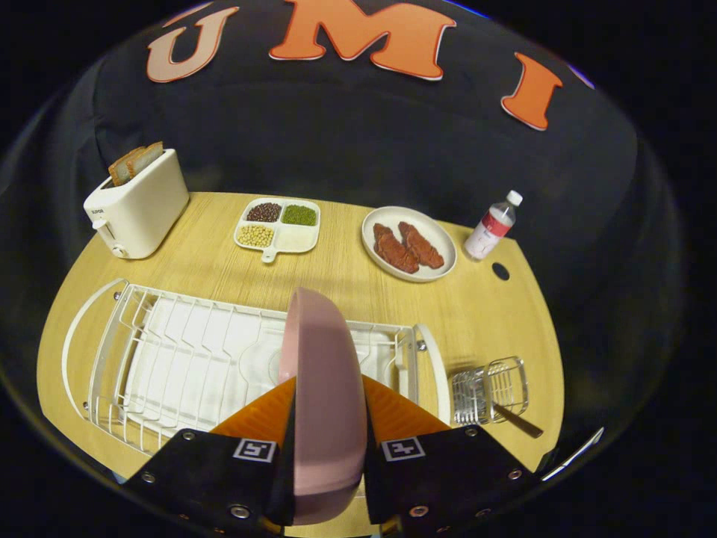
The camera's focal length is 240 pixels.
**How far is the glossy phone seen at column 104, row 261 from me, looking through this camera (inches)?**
This image doesn't seem to have a glossy phone in it.

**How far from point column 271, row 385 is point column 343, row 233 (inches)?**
12.7 in

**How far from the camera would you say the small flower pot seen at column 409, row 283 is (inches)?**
This image doesn't seem to have a small flower pot in it.

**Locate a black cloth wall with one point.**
column 366, row 149

